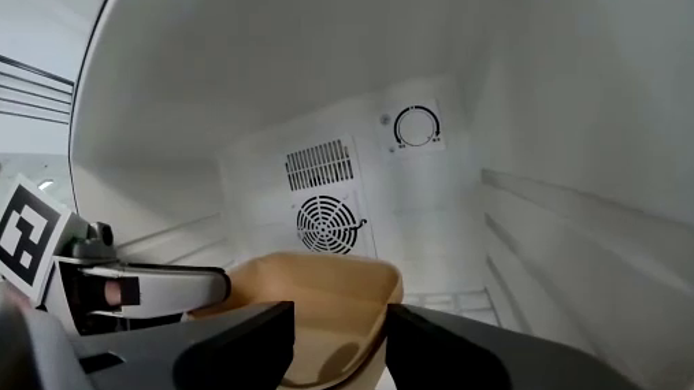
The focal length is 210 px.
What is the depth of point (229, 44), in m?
0.09
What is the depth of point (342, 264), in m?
0.15
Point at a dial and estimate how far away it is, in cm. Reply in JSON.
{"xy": [414, 127], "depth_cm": 19.5}
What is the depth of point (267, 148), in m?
0.27
